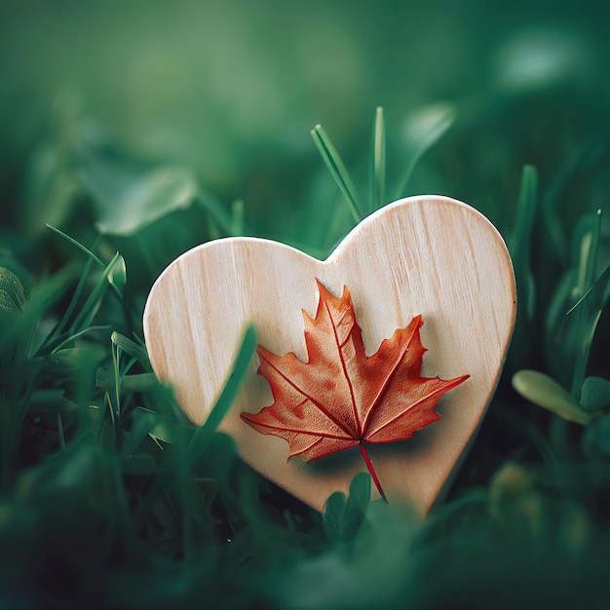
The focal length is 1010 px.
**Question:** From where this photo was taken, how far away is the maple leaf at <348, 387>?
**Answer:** Roughly 218 millimeters.

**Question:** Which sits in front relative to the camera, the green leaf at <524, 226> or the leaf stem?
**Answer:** The leaf stem.

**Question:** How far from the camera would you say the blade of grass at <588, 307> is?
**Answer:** Roughly 241 millimeters.

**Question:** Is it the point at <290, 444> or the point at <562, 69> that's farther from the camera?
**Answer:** The point at <562, 69>.

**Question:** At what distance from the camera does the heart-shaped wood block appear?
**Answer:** Roughly 224 millimeters.

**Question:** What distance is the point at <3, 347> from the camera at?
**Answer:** Roughly 211 millimeters.

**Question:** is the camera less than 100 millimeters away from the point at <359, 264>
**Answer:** No.

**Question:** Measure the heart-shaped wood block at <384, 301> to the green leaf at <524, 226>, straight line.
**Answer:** Roughly 58 millimeters.

